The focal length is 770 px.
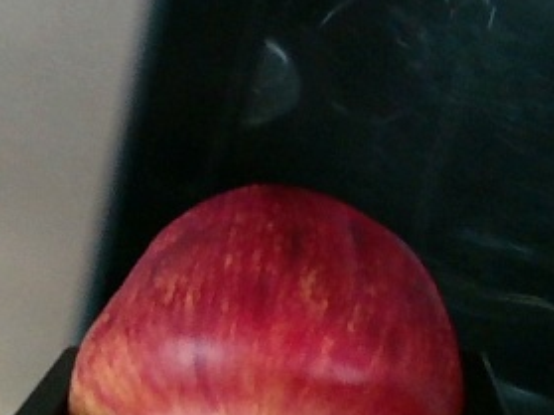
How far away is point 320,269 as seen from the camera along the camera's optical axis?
0.13m

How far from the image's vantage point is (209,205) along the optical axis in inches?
6.14

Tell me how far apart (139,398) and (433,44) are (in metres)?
0.18

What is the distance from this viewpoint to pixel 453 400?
134 mm

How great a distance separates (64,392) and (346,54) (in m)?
0.17

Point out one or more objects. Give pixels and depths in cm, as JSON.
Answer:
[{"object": "apple", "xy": [265, 396], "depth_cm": 12.1}]

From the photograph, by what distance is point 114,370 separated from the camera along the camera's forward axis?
0.13m

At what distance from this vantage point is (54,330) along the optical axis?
34.7 centimetres

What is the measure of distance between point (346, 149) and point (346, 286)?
160 mm

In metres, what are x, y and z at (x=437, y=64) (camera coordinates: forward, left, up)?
(0.266, -0.057, 0.051)

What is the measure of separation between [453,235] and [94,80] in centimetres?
14.9

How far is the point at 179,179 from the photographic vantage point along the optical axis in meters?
0.26

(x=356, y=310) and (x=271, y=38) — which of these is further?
(x=271, y=38)

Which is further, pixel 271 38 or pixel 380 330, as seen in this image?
pixel 271 38

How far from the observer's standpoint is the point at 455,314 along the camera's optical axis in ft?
1.00

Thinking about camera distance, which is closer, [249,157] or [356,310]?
[356,310]

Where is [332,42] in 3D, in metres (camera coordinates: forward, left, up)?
(0.271, -0.020, 0.059)

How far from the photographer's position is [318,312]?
0.409ft
